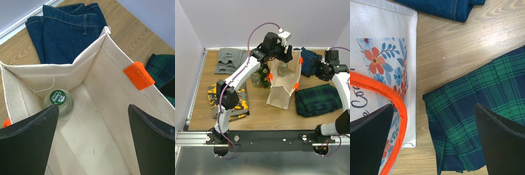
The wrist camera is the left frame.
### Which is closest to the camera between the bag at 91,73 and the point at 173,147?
The point at 173,147

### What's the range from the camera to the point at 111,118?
0.359m

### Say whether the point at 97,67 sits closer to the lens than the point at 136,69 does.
No

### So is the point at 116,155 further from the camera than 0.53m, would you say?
No

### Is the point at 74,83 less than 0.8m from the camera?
Yes

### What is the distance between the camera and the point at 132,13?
0.600m

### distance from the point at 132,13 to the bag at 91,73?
0.447m

